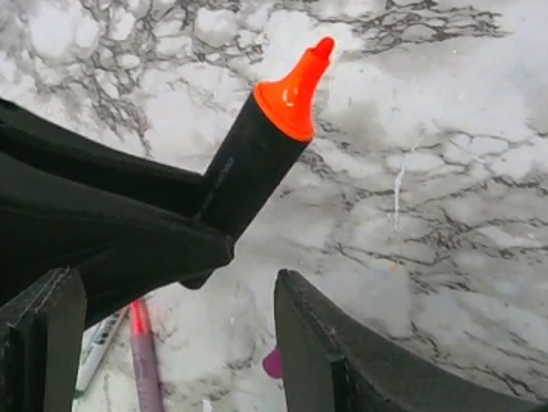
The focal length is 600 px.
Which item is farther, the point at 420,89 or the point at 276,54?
the point at 276,54

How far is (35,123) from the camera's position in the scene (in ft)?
0.569

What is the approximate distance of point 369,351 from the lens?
94mm

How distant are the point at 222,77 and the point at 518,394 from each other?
217mm

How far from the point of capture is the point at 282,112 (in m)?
0.176

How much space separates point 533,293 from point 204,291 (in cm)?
15.5

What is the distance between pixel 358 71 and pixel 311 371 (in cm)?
21.3

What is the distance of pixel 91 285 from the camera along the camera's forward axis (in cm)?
18.2

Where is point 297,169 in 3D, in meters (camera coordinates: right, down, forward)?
(0.011, -0.018, 0.294)

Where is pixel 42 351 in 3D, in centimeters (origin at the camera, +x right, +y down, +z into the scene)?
(-4.2, 2.6, 10.5)

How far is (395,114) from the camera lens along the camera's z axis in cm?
27.1

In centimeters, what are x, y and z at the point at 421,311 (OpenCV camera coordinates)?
(5.7, 4.1, 24.3)

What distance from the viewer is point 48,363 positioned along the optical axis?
10.8 centimetres

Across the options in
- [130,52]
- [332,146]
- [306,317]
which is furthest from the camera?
[130,52]

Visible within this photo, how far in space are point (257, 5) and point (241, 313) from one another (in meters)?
0.171

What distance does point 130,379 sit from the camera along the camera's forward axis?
32.5 centimetres

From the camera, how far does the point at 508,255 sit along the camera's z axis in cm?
23.0

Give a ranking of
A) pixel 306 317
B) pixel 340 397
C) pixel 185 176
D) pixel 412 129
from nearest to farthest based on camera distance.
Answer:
pixel 340 397 < pixel 306 317 < pixel 185 176 < pixel 412 129

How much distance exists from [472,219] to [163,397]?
176mm

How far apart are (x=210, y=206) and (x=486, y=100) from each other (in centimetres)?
12.4

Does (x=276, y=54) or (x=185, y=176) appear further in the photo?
(x=276, y=54)

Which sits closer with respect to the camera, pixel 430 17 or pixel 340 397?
pixel 340 397

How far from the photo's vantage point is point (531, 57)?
244 mm
